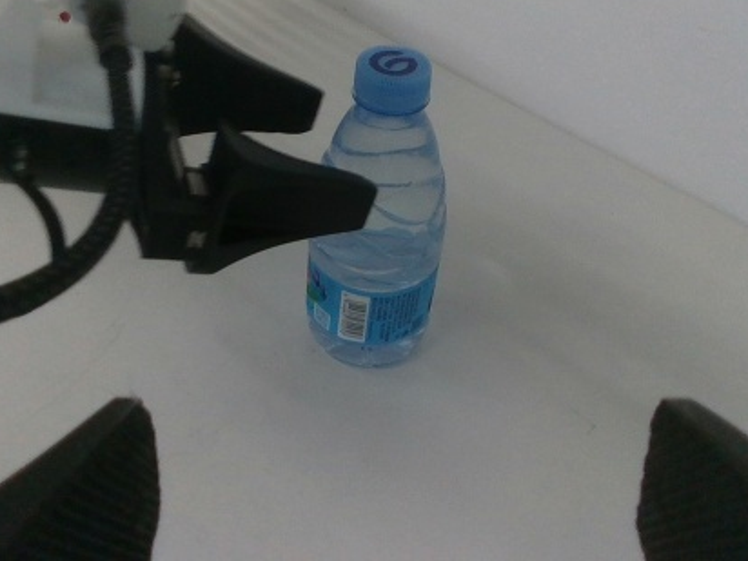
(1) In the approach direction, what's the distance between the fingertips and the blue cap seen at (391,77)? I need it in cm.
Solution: 23 cm
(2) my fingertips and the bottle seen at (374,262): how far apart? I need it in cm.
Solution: 25 cm
